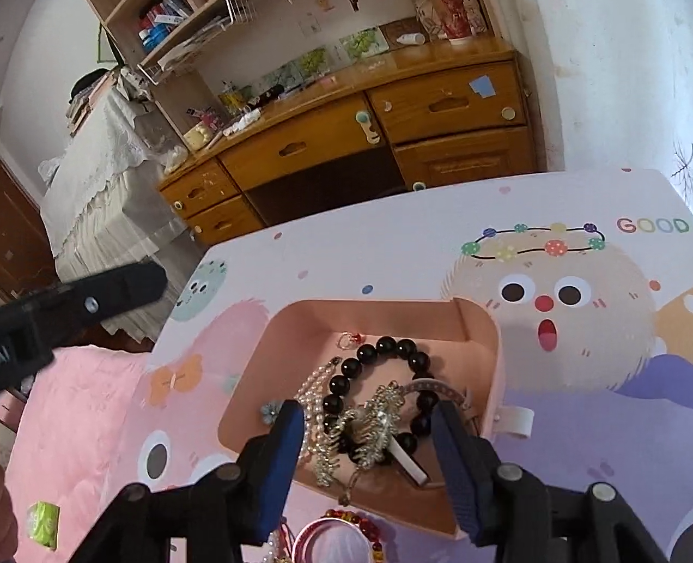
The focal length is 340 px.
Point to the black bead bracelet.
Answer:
[394, 351]

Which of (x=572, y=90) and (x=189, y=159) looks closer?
(x=572, y=90)

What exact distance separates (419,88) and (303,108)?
28.0 centimetres

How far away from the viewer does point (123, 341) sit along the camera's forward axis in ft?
6.414

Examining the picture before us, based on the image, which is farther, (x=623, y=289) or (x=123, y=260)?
(x=123, y=260)

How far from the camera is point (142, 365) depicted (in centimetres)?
65.7

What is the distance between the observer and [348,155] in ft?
2.700

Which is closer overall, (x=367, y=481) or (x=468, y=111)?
(x=367, y=481)

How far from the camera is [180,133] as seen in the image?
3.736ft

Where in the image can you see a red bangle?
(336, 556)

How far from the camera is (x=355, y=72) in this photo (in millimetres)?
818

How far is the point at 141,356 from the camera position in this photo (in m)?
0.700

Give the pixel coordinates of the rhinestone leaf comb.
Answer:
(366, 427)

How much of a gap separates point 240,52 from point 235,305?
125.9 centimetres

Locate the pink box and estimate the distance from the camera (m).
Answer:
(481, 360), 0.205 m

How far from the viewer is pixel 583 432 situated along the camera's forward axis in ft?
0.469

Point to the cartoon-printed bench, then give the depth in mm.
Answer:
(637, 436), 122 mm

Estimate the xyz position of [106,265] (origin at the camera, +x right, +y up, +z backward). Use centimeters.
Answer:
(-119.9, 12.0, -135.2)

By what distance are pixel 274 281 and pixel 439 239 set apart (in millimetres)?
191

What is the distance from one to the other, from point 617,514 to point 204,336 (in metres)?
0.411

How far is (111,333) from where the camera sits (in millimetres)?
2102

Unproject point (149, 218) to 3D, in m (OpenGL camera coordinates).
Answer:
(-0.782, 0.270, -1.142)
